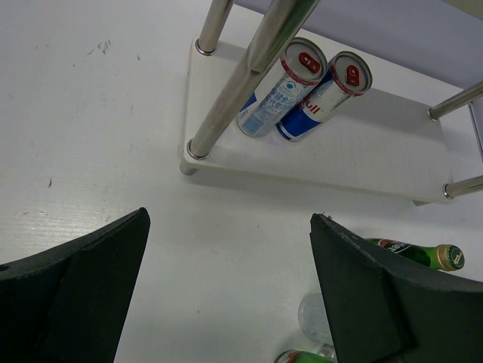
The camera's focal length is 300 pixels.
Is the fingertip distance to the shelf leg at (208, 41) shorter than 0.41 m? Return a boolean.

true

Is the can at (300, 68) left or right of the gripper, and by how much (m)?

right: 0.063 m

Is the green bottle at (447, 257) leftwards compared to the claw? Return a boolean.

false

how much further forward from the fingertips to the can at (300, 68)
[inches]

approx. 7.6 in

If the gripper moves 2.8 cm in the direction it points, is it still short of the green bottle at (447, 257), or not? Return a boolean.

true

